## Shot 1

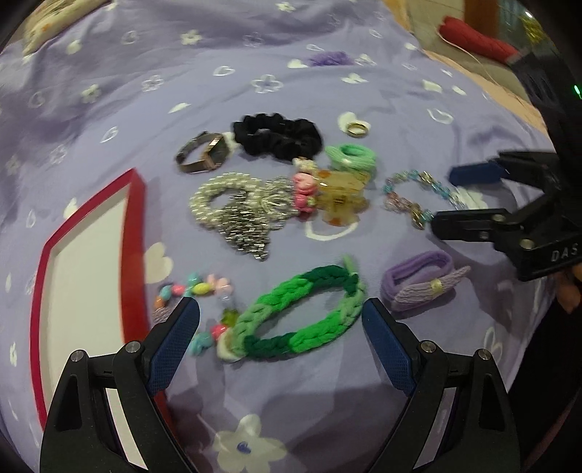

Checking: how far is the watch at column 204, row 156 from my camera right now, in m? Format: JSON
{"result_m": 0.200}
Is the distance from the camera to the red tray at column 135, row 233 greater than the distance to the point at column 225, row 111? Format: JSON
{"result": false}
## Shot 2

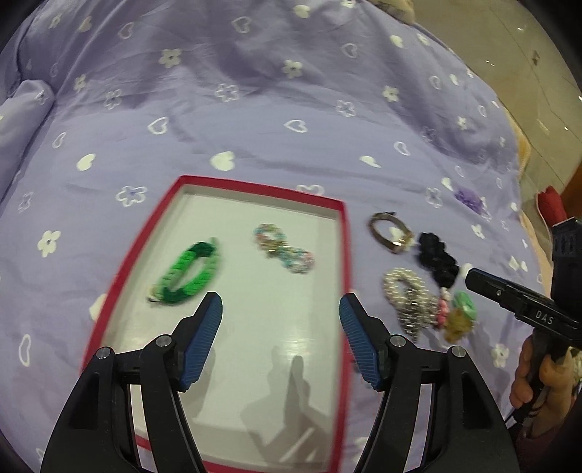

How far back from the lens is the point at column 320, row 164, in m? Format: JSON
{"result_m": 0.328}
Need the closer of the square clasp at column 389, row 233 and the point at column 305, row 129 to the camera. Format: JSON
{"result": "square clasp at column 389, row 233"}
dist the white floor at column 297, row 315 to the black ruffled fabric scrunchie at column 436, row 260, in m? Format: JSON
{"result_m": 0.198}
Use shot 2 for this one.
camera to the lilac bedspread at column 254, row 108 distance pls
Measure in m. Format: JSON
{"result_m": 0.354}
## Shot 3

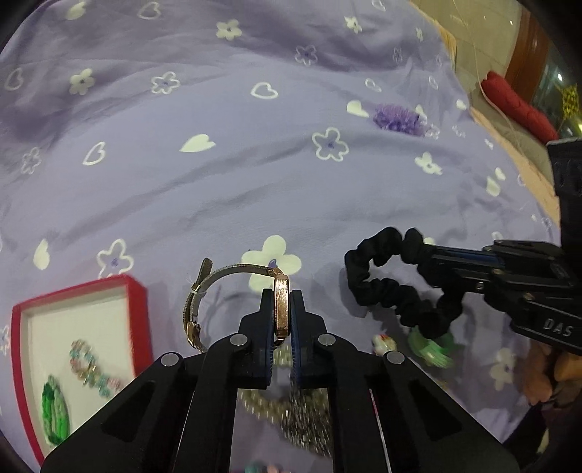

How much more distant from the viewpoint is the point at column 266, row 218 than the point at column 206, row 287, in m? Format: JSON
{"result_m": 0.054}
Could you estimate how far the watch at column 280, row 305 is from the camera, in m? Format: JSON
{"result_m": 0.108}
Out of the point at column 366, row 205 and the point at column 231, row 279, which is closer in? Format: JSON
{"result": "point at column 231, row 279"}
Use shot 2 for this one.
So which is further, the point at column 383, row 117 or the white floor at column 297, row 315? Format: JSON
{"result": "point at column 383, row 117"}
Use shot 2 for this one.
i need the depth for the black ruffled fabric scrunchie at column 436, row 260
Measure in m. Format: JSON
{"result_m": 0.241}
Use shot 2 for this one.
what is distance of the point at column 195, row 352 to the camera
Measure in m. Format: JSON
{"result_m": 0.074}
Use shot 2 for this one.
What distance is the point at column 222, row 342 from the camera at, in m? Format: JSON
{"result_m": 0.174}
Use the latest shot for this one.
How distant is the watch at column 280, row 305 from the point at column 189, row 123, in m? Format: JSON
{"result_m": 0.231}
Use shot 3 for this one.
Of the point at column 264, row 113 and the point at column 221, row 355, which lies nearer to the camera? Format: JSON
{"result": "point at column 221, row 355"}
